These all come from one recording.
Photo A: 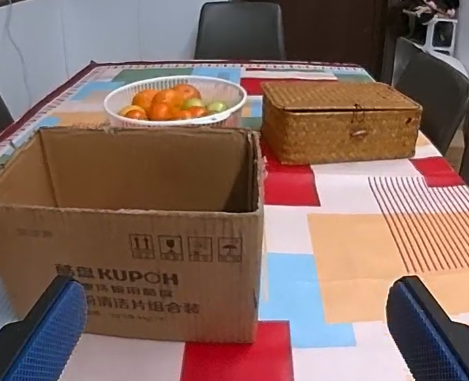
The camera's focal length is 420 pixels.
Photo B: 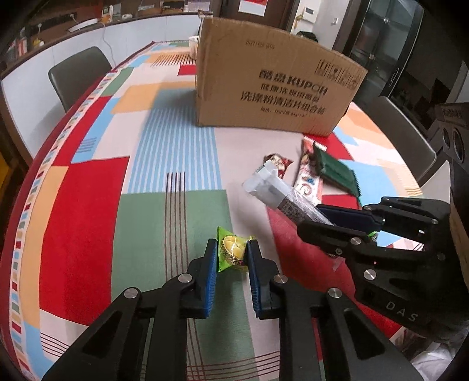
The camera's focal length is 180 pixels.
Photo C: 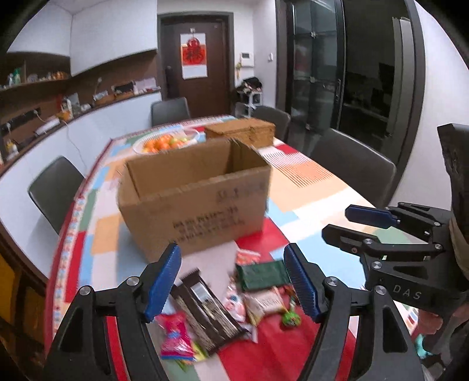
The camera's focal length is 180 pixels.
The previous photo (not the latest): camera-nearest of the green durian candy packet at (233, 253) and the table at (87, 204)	the green durian candy packet
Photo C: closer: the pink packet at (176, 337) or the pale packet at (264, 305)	the pink packet
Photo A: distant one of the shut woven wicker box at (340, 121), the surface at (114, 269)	the shut woven wicker box at (340, 121)
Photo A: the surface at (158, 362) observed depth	34.6 centimetres
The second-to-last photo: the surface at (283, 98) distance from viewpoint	20.5 centimetres
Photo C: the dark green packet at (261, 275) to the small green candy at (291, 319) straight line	8.6 centimetres
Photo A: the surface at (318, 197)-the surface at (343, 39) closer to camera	the surface at (318, 197)
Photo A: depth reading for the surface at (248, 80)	108.1 centimetres
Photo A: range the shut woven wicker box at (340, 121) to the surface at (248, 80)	50.1 centimetres
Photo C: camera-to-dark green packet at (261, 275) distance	26.4 centimetres
